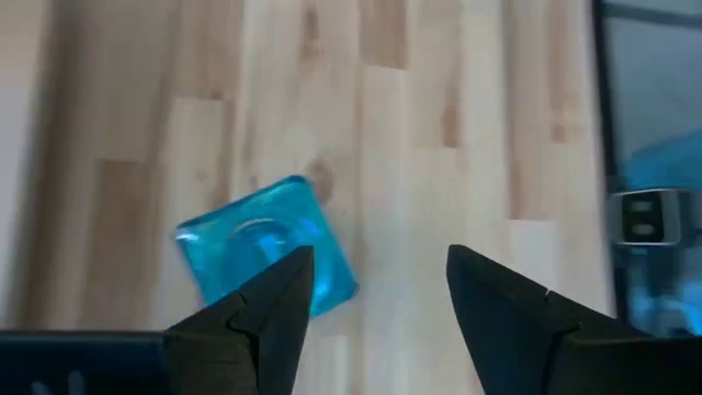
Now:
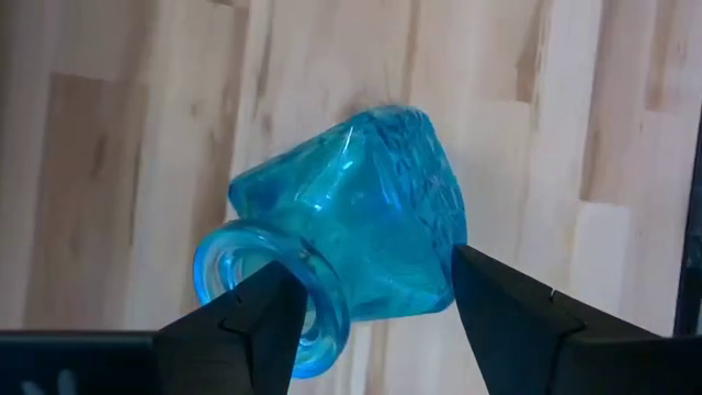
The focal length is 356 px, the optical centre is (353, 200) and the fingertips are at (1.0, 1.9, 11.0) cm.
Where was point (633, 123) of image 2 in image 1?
[544, 153]
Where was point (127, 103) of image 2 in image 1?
[150, 176]
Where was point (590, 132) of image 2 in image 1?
[509, 165]
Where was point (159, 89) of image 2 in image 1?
[173, 163]
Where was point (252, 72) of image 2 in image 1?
[240, 147]
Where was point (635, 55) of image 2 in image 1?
[536, 104]
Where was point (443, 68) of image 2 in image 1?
[384, 128]
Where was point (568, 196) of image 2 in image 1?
[499, 218]
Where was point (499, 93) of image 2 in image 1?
[430, 143]
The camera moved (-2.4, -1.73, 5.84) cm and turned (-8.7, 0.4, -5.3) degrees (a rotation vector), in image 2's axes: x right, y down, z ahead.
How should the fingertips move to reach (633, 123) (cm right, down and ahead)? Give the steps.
Match in image 1: (544, 153)
Lens distortion: small
Without the rotation = (544, 153) rotated by (8.7, -0.4, 5.3) degrees = (552, 115)
Parallax in x = 552 - 633 = -81 px
Pixels from centre = 552 - 353 = 199 px
Depth = (focal length * move right - pixels from centre * move ahead) / parallax = (356 * (-2.4) - 199 * 5.84) / (-81) = (-854.4 - 1162.16) / (-81) = -2016.56 / (-81) = 24.9 cm
Right of the camera ~ 19.9 cm
Down from the camera ~ -5.4 cm
Offset = (right, down, depth) - fingertips = (19.9, -5.4, 24.9) - (1.0, 1.9, 11.0) = (18.9, -7.3, 13.9) cm
Would the fingertips close on that exact spot? no
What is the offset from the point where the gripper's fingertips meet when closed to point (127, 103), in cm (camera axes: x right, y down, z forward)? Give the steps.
Match in image 1: (150, 176)
Lens distortion: small
Without the rotation = (150, 176) rotated by (8.7, -0.4, 5.3) degrees = (147, 101)
Parallax in x = 147 - 127 = 20 px
Pixels from centre = 147 - 353 = -206 px
Depth = (focal length * move right - pixels from centre * move ahead) / parallax = (356 * (-2.4) - (-206) * 5.84) / 20 = (-854.4 - (-1203.04)) / 20 = 348.64 / 20 = 17.4 cm
Right of the camera = (x - centre x) * depth / focal length = (127 - 353) * 17.4 / 356 = -11.0 cm
Down from the camera = (y - centre y) * depth / focal length = (103 - 200) * 17.4 / 356 = -4.7 cm
Offset = (right, down, depth) - fingertips = (-11.0, -4.7, 17.4) - (1.0, 1.9, 11.0) = (-12.0, -6.6, 6.4) cm
Would the fingertips close on that exact spot? no
